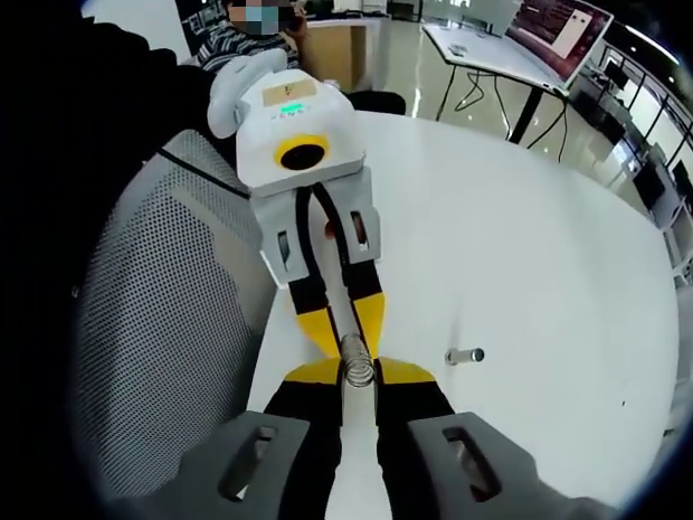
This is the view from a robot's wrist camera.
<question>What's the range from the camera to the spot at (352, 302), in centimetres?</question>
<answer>15.0</answer>
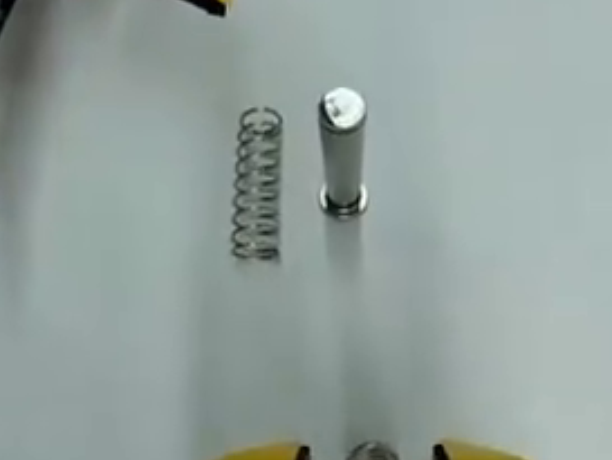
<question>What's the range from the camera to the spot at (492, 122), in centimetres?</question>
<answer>17.0</answer>
